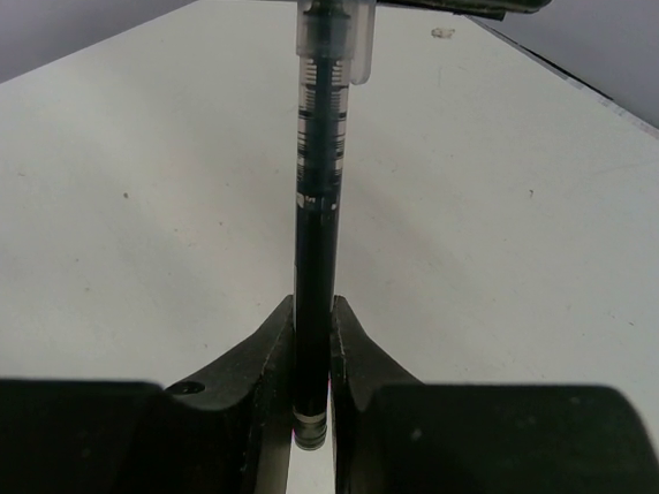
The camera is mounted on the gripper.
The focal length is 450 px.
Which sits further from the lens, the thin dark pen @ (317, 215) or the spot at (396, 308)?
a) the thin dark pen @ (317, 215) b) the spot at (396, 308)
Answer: b
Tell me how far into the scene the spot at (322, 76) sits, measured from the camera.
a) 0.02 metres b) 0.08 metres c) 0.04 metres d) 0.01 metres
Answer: b
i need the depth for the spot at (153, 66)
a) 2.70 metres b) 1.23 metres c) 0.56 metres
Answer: c
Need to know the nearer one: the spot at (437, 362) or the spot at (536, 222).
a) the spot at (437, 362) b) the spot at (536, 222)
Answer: a
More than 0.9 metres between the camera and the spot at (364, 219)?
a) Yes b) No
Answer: b
